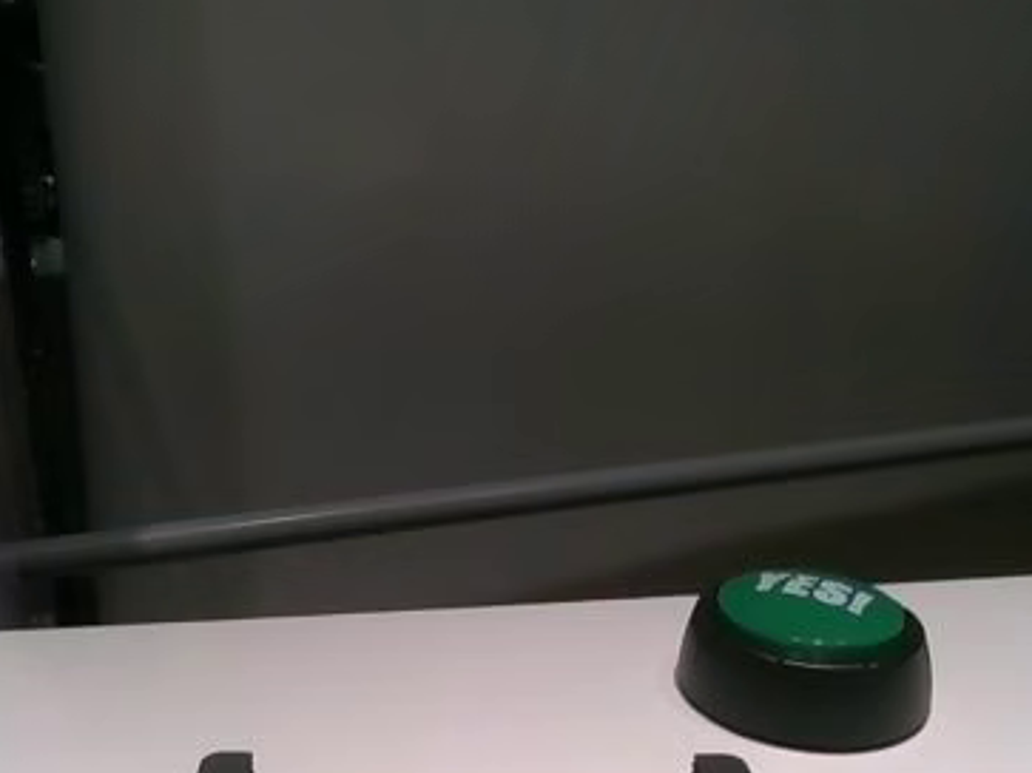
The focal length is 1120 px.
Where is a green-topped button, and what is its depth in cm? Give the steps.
Position in the image: (800, 657)
Opposite edges: (680, 659), (925, 659)
Span in the image = 925 - 680 = 245 px
Actual span ≈ 7.9 cm
Distance from the camera = focal length × actual span / span in the image = 1120 × 7.9 / 245 = 36.1 cm
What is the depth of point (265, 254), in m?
0.807
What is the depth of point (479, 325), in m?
0.862
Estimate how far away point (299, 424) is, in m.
0.856
